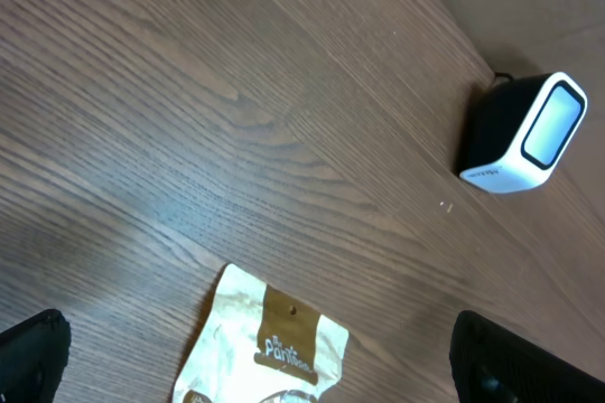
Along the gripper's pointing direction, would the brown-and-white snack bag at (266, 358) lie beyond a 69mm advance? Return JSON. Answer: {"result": true}
